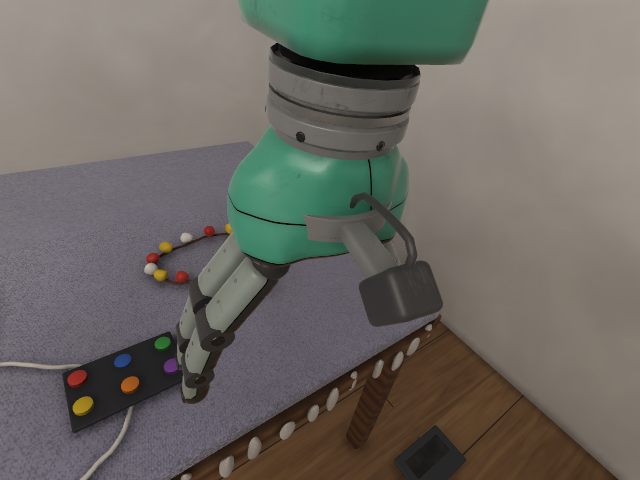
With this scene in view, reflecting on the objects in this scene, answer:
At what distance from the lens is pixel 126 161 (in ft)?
3.793

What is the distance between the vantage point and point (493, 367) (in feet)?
5.146

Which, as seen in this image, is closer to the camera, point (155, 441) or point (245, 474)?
point (155, 441)

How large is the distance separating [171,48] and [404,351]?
1.383 m

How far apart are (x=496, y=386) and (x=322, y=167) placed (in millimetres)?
1684

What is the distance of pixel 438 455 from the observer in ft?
3.919

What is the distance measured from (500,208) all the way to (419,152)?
431 mm

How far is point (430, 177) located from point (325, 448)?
1.153 m

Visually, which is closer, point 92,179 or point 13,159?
point 92,179

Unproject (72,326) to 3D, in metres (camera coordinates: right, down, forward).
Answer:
(-0.457, 0.160, 0.653)

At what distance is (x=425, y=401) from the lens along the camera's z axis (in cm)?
140.3

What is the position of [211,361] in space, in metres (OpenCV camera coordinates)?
(-0.058, 0.065, 0.189)

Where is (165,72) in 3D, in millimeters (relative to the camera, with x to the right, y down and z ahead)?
(-615, -666, 1408)

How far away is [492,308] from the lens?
1.491 m

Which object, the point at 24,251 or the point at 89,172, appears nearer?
the point at 24,251

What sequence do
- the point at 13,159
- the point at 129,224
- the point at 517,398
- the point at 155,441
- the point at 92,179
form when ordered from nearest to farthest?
the point at 155,441 < the point at 129,224 < the point at 92,179 < the point at 13,159 < the point at 517,398

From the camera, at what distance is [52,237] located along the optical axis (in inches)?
32.74

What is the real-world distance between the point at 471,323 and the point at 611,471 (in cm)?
66.9

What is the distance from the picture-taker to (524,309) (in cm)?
137.6

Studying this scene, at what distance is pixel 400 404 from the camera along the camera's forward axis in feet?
4.526

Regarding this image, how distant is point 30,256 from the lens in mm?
776

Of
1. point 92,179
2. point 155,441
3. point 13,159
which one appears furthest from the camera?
point 13,159

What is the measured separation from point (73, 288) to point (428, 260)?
1.422 m
